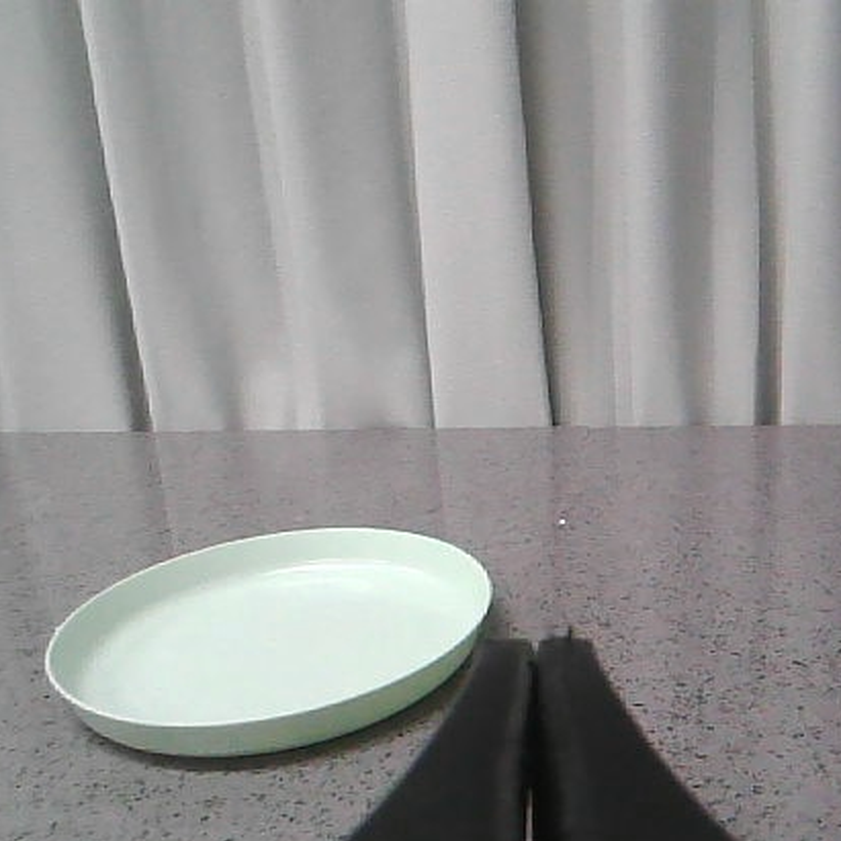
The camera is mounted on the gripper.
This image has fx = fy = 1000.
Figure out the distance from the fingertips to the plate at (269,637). Around 36.1 centimetres
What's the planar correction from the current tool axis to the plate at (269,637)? Left 11.7 centimetres, down 17.1 centimetres
